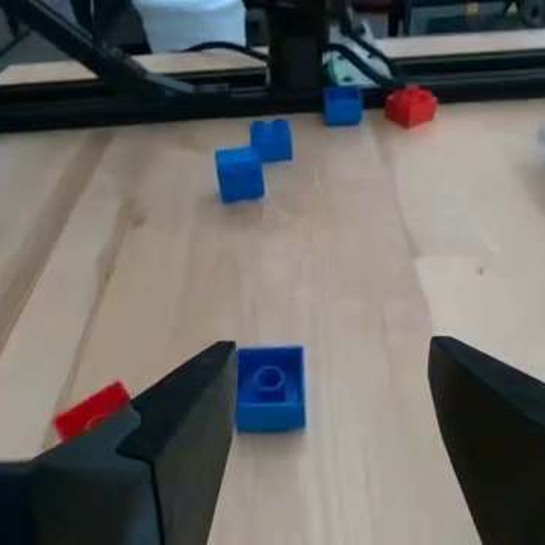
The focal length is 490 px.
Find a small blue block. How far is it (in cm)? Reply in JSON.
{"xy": [270, 388], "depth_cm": 21.4}
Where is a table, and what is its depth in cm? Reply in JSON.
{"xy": [105, 288], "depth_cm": 30.0}
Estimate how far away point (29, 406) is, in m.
0.24
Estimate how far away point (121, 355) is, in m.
0.26
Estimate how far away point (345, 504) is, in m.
0.20
